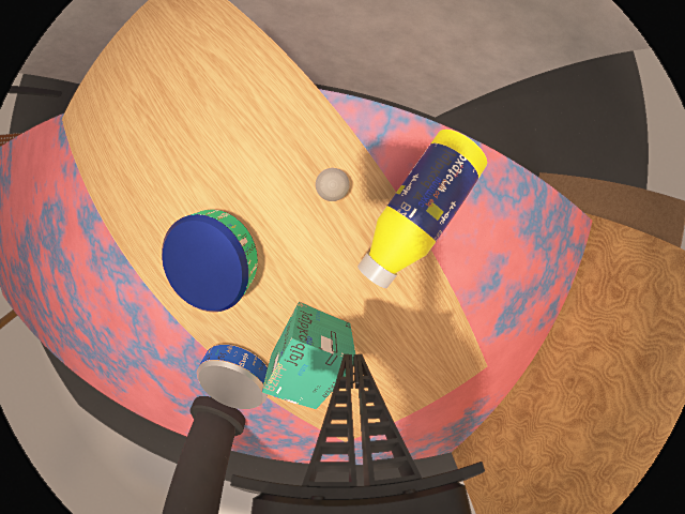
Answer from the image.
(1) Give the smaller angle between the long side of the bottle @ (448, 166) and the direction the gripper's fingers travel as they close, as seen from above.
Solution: 57 deg
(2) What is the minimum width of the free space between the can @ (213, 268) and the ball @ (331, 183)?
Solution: 6.7 cm
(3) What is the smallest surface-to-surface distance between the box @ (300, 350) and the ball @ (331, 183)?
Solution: 9.7 cm
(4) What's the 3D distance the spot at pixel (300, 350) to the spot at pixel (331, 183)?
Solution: 12.4 cm
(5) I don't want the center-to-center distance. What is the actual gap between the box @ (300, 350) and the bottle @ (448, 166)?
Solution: 5.9 cm
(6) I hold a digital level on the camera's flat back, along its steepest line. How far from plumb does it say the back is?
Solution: 71 deg
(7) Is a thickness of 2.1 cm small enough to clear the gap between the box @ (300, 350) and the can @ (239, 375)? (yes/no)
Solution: no
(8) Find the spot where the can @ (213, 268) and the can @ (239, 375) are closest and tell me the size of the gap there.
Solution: 5.9 cm
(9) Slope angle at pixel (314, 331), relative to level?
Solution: 90 deg
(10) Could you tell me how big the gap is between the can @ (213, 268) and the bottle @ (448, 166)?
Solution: 8.4 cm
